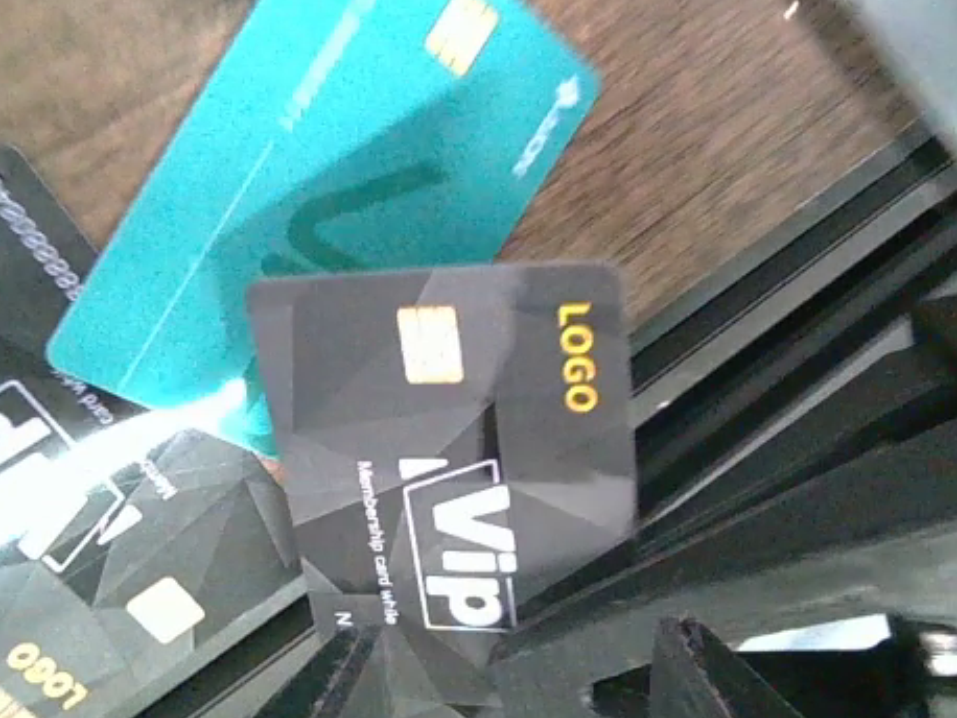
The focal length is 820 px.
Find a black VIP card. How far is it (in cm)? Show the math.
Location: (452, 403)
Edges: (295, 531), (631, 512)
Size in pixels = √((631 − 295)² + (531 − 512)²) = 337 px
Physical size ≈ 5.1 cm
Depth = focal length × physical size ÷ size in pixels = 820 × 5.1 ÷ 337 = 12.4 cm
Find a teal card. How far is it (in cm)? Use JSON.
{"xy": [391, 105], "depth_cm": 12.8}
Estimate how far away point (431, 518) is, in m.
0.121
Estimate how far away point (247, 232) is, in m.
0.125
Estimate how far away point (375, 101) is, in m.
0.127
